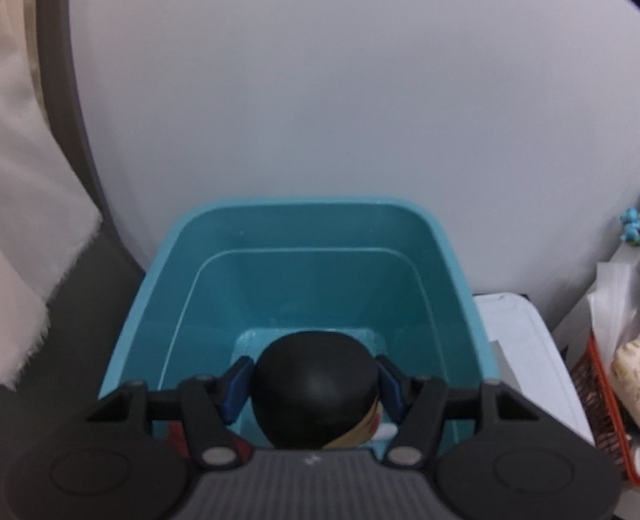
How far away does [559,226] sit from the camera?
288mm

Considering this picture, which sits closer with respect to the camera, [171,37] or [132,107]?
[171,37]

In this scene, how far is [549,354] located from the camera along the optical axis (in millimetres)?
276

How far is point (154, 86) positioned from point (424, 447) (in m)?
0.286

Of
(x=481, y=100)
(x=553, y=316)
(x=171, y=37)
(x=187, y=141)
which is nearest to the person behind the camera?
(x=171, y=37)

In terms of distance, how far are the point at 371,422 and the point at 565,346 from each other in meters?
0.424

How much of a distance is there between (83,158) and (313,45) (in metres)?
0.221

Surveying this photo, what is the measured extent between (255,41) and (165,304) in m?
0.200

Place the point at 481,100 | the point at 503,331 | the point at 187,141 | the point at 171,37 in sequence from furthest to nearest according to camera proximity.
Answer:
1. the point at 503,331
2. the point at 187,141
3. the point at 481,100
4. the point at 171,37

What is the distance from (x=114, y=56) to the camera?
18.1 cm

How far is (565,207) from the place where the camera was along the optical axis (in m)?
0.271

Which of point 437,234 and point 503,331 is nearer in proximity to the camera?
point 437,234

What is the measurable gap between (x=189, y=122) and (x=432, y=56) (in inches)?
7.90

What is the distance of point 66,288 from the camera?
0.146 m

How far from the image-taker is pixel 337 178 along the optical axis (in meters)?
0.271

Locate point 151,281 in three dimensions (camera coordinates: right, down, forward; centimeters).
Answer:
(-10.7, 1.2, 18.2)

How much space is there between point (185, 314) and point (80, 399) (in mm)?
101

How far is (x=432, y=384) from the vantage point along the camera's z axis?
96mm

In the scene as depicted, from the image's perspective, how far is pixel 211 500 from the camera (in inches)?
1.61

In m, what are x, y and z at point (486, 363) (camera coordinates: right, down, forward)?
(0.082, 0.049, 0.135)

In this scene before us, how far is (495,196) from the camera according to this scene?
0.273 meters

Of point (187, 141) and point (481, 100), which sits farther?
point (187, 141)

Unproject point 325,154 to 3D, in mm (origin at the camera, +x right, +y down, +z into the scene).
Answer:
(5, -89, 256)
